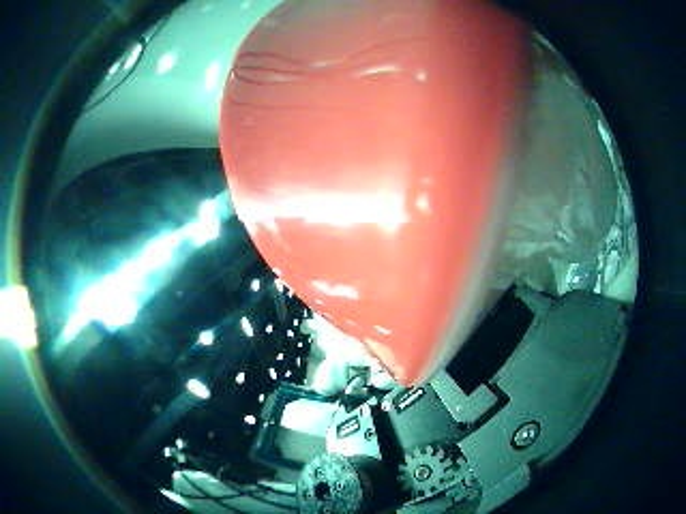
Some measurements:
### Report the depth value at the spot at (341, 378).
about 0.444m

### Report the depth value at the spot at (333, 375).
about 0.448m

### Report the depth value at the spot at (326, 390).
about 0.440m

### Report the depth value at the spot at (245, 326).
about 3.414m

